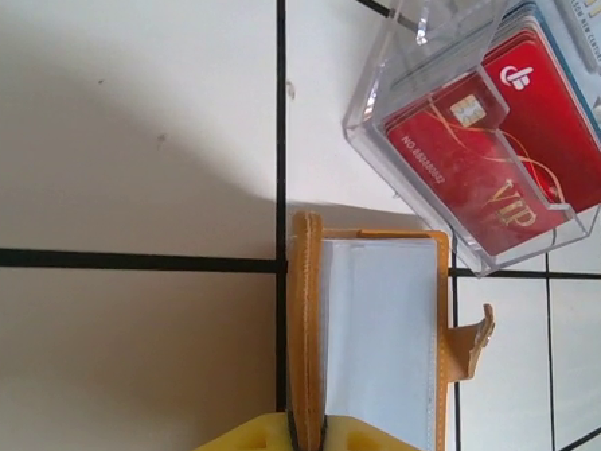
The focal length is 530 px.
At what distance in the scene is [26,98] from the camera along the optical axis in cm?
11.5

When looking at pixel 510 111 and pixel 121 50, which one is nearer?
pixel 121 50

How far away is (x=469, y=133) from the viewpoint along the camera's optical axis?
0.611 feet

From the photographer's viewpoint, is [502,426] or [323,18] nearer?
[323,18]

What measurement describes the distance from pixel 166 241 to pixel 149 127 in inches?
1.15

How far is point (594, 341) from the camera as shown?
0.344m

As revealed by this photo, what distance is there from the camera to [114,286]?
0.125 metres

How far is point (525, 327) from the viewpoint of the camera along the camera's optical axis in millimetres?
273

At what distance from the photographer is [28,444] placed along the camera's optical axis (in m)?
0.109

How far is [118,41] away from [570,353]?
30.0 cm

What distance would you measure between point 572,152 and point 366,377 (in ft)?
0.366

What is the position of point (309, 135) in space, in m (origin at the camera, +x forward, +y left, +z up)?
(0.175, -0.003, 0.029)

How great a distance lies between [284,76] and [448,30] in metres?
0.061

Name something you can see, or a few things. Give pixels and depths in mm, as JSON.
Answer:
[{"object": "card holder", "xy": [377, 335], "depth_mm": 170}, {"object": "credit cards", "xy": [504, 147], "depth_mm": 189}]

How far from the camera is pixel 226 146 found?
0.151 meters

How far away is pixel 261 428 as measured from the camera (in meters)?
0.083

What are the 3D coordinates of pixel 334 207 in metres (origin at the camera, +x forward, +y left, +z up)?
(0.180, -0.011, 0.006)

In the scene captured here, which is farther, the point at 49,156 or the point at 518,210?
the point at 518,210
